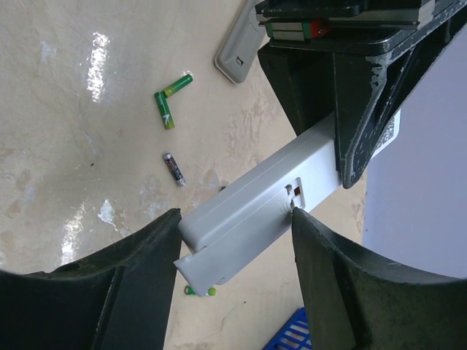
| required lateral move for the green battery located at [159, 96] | left |
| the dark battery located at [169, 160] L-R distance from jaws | left by 7.9 centimetres |
